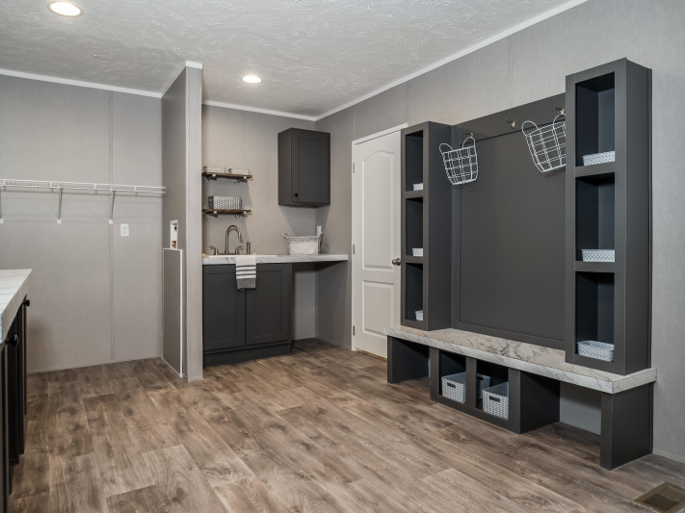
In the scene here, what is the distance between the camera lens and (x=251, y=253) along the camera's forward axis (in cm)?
534

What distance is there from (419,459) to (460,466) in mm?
209

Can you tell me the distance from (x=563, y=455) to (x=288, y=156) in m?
3.89

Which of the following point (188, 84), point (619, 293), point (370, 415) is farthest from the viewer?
point (188, 84)

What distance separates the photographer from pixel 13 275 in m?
2.50

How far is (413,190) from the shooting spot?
3.76m

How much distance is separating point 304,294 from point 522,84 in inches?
133

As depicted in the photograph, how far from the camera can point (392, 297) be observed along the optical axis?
14.9 feet

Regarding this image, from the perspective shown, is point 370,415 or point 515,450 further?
point 370,415

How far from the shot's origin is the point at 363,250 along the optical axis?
194 inches

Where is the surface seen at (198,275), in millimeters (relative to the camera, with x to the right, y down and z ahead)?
(-1197, 161, 4105)

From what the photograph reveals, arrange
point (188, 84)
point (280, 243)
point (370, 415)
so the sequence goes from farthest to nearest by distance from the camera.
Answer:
point (280, 243)
point (188, 84)
point (370, 415)

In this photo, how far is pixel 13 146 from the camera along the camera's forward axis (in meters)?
4.24

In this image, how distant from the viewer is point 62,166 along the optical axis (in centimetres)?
444

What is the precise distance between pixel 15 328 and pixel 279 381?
6.94 ft

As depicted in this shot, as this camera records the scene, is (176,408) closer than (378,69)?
Yes

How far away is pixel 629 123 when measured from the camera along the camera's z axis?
8.00 feet

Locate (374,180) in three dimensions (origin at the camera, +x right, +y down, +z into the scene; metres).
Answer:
(0.31, -0.74, 4.74)

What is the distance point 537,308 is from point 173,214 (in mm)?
3158

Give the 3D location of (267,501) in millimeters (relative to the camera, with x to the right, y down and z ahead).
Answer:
(-328, 1077, 2148)

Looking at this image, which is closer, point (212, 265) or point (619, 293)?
point (619, 293)

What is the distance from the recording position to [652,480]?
2.26 meters

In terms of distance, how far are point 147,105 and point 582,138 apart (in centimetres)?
396
